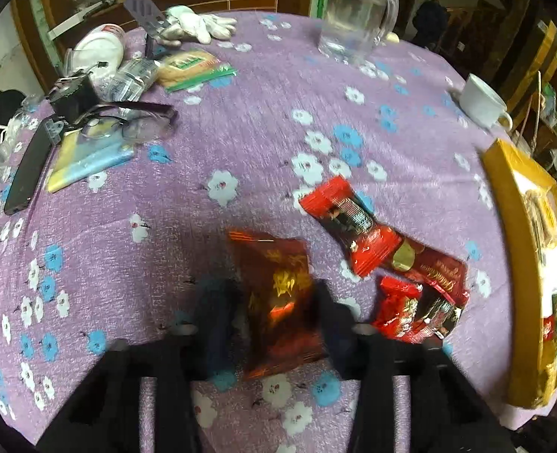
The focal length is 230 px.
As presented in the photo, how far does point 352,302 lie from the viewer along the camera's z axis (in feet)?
0.425

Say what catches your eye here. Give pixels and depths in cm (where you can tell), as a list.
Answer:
- white cup (479, 104)
- phone (26, 171)
- yellow box (524, 261)
- dark red snack packet (281, 279): 9.4 cm
- glass mug (355, 20)

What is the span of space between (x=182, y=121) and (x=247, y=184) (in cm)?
9.6

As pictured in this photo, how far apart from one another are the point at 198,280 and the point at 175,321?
1.13 inches

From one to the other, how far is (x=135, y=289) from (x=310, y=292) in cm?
10.6

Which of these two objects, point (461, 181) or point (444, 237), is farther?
point (461, 181)

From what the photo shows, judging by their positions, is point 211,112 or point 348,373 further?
point 211,112

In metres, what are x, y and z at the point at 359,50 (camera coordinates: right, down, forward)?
(0.120, -0.257, 0.251)

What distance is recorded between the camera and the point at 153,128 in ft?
0.534

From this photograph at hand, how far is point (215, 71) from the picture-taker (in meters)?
0.210

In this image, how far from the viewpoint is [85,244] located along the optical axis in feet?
0.417

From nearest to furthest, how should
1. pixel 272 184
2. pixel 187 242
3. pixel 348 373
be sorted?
pixel 348 373
pixel 187 242
pixel 272 184

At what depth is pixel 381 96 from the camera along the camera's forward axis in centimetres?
22.9

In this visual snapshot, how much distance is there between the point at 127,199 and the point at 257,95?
0.154m

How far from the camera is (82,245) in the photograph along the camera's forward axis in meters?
0.127

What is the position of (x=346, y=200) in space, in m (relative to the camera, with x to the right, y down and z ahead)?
(0.044, -0.017, 0.145)

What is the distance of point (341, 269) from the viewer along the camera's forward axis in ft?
0.451

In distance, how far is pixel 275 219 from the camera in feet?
0.479
